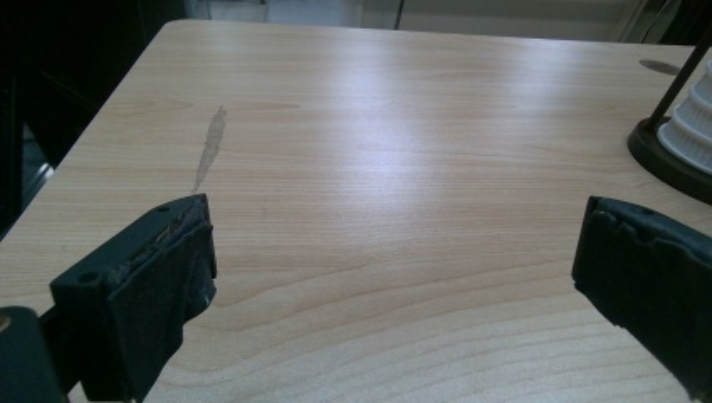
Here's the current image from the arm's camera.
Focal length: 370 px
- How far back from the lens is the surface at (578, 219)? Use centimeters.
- 19.6 centimeters
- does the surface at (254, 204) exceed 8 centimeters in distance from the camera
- yes
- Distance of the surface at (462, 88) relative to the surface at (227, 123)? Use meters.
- 0.199 meters
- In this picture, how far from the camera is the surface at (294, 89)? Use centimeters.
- 27.8 centimeters
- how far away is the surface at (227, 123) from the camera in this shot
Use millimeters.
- 233 millimeters
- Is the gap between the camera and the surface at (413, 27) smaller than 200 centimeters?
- yes
